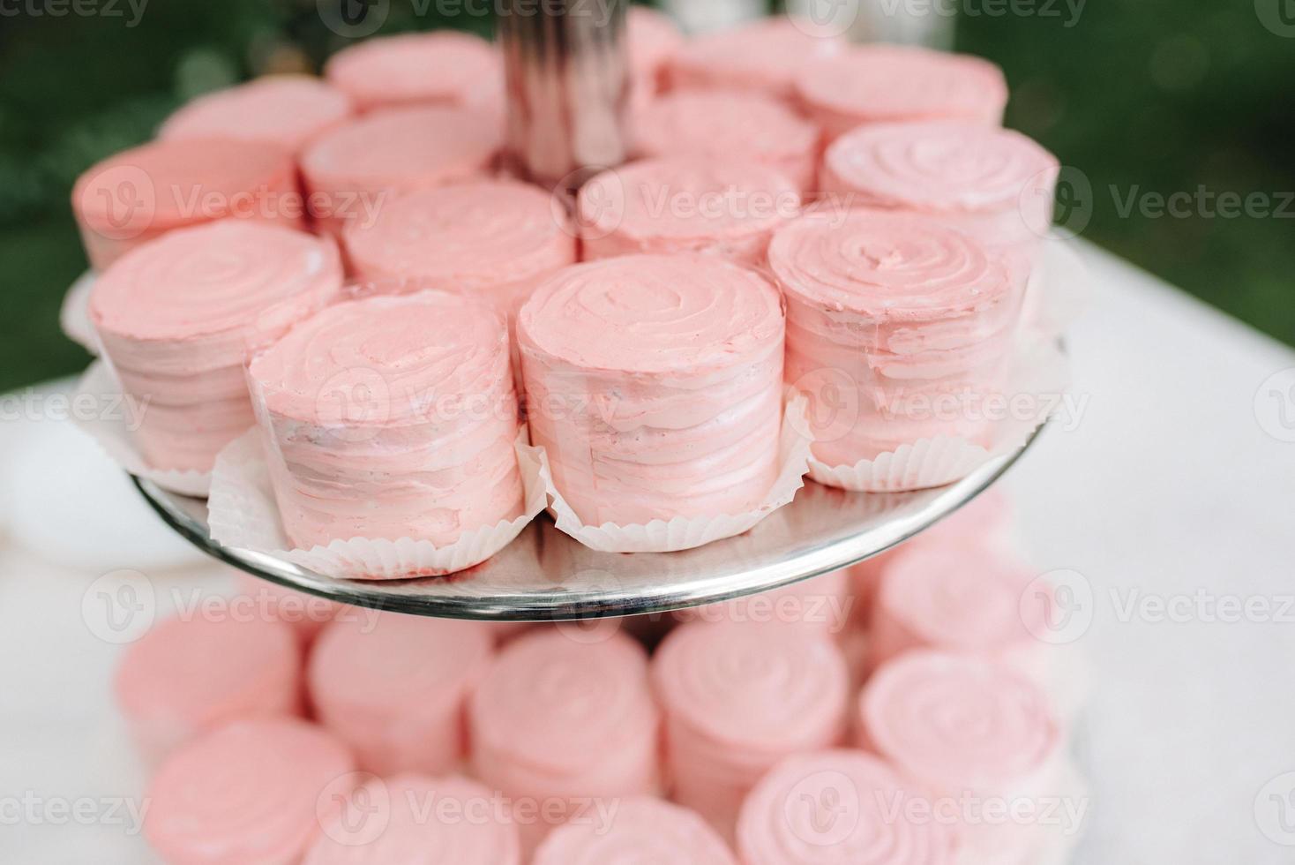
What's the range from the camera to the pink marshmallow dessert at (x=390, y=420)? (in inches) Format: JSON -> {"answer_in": 13.7}
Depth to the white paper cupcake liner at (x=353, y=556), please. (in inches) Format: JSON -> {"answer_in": 14.3}
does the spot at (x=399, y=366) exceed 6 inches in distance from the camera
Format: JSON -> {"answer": true}
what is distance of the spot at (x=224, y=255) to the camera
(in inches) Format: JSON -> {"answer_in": 16.3}
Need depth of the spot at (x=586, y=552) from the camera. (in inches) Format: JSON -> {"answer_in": 14.6}
